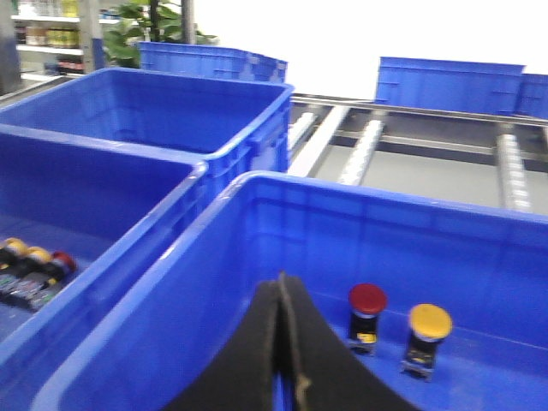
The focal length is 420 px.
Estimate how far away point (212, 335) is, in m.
0.410
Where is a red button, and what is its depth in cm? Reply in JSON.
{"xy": [366, 297], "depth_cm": 39.3}
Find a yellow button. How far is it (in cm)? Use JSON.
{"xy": [431, 321], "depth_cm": 36.9}
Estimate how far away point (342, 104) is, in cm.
102.3
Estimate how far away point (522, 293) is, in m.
0.393
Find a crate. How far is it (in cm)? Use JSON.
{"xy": [438, 85], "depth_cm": 94.6}
